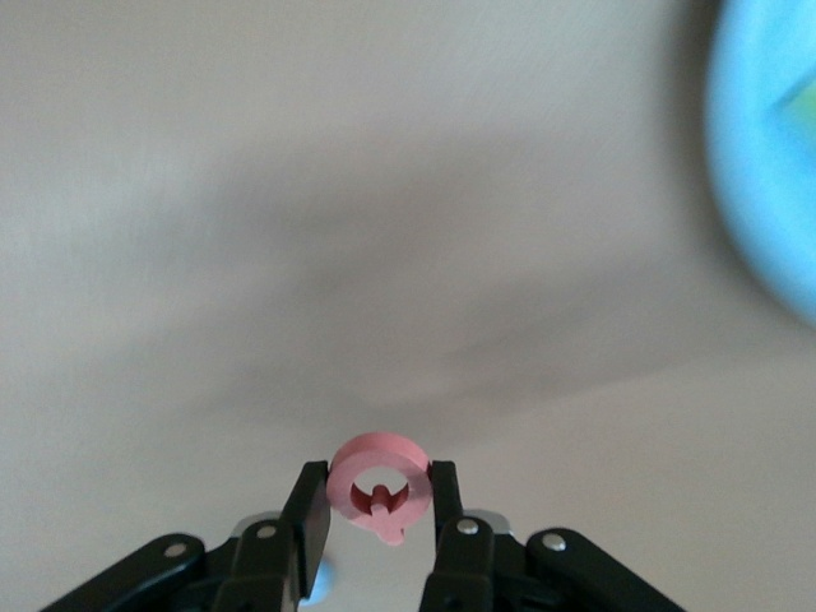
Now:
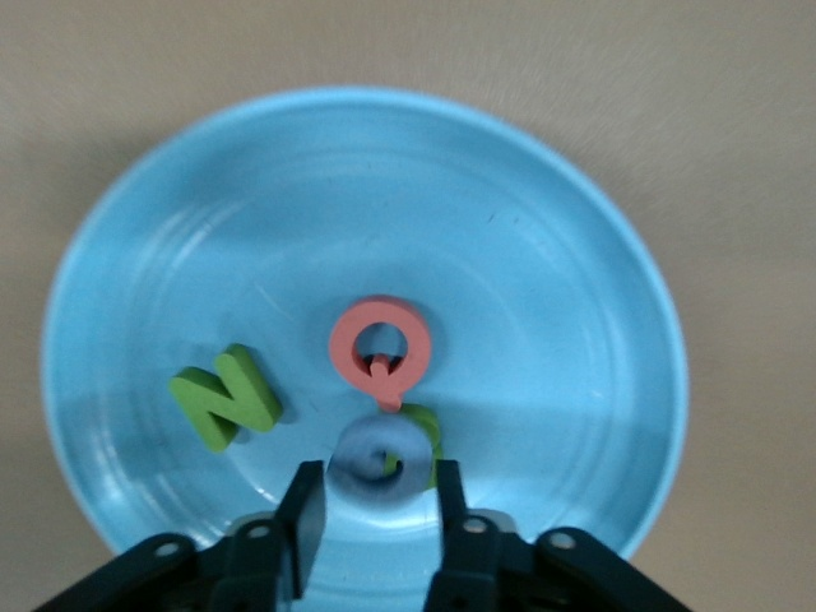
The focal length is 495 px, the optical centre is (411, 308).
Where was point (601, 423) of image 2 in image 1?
out of view
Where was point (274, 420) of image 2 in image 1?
out of view
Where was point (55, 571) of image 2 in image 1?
[657, 385]
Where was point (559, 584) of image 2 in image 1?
on the gripper
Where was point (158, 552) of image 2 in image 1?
on the gripper
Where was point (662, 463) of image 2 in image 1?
out of view
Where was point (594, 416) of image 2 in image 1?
out of view
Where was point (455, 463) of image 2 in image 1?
on the gripper
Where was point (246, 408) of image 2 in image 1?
out of view
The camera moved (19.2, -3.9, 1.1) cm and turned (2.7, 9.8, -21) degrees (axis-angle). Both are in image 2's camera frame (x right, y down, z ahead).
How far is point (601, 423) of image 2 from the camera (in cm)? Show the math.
Same point in image 1: out of view, so can't triangulate
Depth ≈ 15.6 cm
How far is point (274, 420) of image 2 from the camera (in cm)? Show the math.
Same point in image 1: out of view, so can't triangulate
Depth ≈ 16.6 cm
